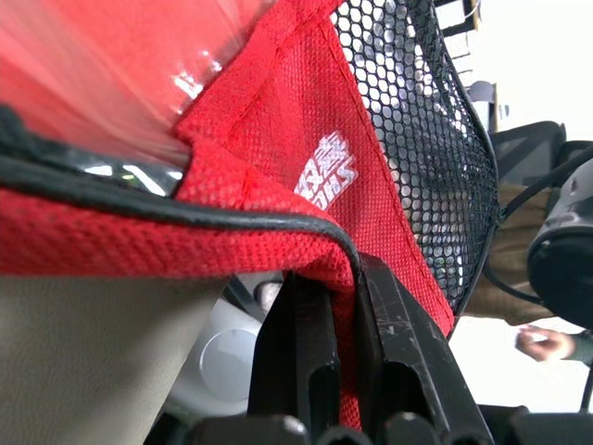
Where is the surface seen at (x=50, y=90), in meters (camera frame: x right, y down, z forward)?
(-0.052, -0.028, 0.075)

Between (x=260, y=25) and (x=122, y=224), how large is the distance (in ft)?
0.255

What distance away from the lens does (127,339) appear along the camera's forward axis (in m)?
0.091

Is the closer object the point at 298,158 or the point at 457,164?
the point at 298,158

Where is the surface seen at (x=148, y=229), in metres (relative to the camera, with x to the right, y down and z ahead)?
(-0.023, 0.001, 0.057)

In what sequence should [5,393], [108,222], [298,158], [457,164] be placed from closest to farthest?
[108,222] → [5,393] → [298,158] → [457,164]

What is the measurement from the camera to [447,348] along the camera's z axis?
2.54 inches

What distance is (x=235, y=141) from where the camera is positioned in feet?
0.280

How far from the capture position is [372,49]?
147mm

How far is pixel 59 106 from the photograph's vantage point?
0.075m

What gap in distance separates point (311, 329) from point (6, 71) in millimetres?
78

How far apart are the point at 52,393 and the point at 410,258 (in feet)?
0.403

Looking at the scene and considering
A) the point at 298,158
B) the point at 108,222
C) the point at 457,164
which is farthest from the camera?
the point at 457,164

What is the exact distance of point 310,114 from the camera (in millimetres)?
120

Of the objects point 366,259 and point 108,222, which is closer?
point 108,222

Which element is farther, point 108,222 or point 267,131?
point 267,131

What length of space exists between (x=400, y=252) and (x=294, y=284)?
0.257 ft

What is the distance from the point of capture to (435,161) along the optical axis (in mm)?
178

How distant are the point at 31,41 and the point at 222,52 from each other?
40 mm

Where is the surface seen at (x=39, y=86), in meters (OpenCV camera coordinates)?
(-0.053, -0.028, 0.074)

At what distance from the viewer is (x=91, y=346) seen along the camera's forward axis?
0.087 metres

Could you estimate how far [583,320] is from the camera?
0.679 feet
